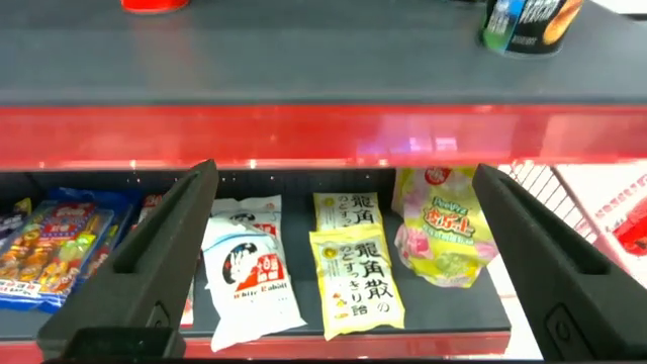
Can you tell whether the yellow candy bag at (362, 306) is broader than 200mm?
No
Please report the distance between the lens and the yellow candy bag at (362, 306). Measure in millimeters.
~488mm
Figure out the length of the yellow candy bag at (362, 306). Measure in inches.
~6.9in
